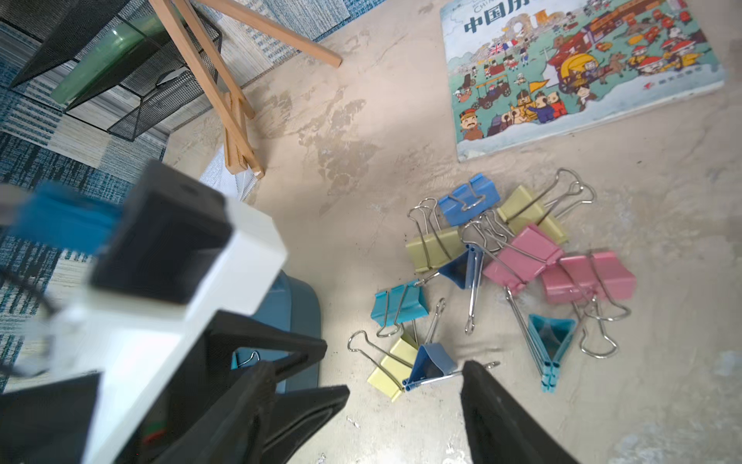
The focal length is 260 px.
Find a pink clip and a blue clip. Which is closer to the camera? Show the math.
Pink clip: at (534, 244), depth ≈ 20.1 cm
Blue clip: at (472, 197), depth ≈ 24.7 cm
Comparison: 20.1 < 24.7
Closer to the camera: pink clip
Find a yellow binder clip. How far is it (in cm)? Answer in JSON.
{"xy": [434, 248], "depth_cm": 25.1}
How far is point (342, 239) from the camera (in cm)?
33.1
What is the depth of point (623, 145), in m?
0.218
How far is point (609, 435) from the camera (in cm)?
17.4
